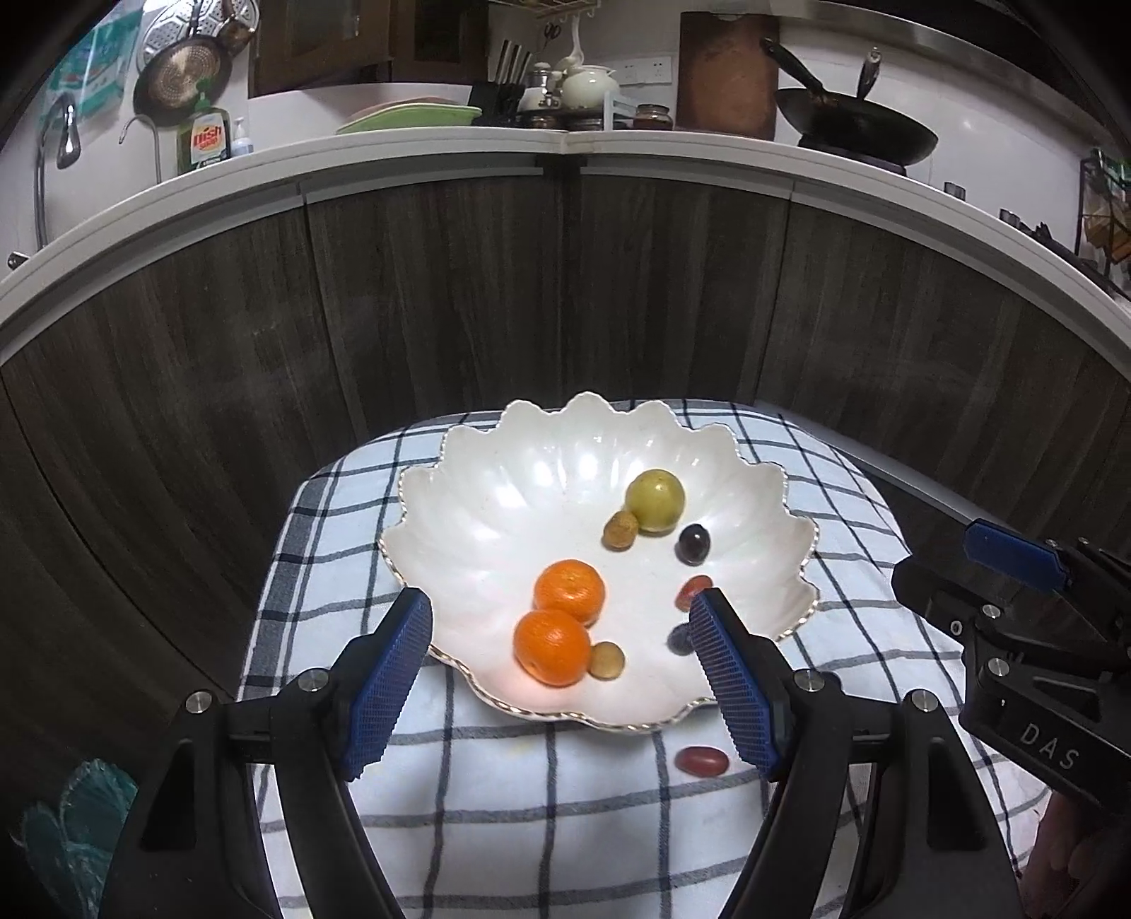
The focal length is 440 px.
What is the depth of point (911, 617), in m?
0.250
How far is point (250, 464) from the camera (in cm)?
42.2
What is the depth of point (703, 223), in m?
0.512
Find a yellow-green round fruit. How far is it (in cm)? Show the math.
Pixel: (657, 499)
Edge pixels: (639, 475), (674, 526)
Apparent span = √((674 − 639)² + (526 − 475)²) = 62 px
Real span ≈ 4.7 cm
Distance = focal length × real span / apparent span = 440 × 4.7 / 62 = 33.4 cm
